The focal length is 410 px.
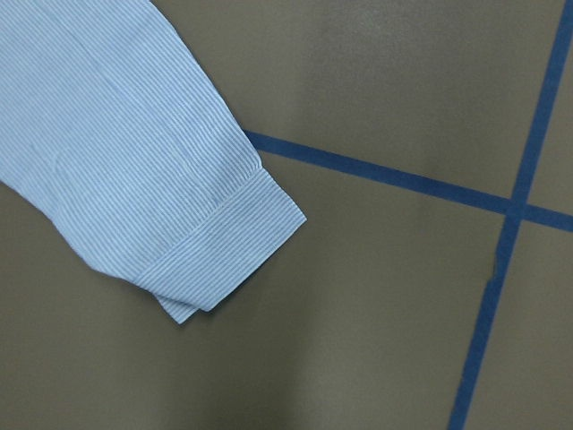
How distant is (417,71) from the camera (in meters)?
0.255

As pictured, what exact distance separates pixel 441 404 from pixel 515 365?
51mm

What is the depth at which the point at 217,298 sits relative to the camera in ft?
0.832

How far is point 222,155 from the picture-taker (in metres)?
0.254

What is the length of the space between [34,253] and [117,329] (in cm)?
7.3

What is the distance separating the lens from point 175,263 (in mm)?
256

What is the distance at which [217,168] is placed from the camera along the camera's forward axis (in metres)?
0.255

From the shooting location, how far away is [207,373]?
10.38 inches

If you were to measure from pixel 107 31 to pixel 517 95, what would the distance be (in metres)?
0.257

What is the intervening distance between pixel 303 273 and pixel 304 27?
0.154 meters

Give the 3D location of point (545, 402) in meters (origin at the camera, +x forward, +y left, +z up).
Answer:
(0.254, -0.159, -0.117)

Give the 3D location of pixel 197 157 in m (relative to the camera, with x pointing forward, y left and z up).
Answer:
(0.256, 0.056, 0.035)

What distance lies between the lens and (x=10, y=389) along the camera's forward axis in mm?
269

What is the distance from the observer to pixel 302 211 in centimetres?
25.9

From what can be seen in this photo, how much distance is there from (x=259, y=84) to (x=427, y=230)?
0.139 m

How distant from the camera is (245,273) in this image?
256 millimetres

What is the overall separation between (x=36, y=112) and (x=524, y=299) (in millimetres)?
328

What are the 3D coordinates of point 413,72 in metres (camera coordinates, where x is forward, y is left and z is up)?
(0.255, -0.077, 0.087)
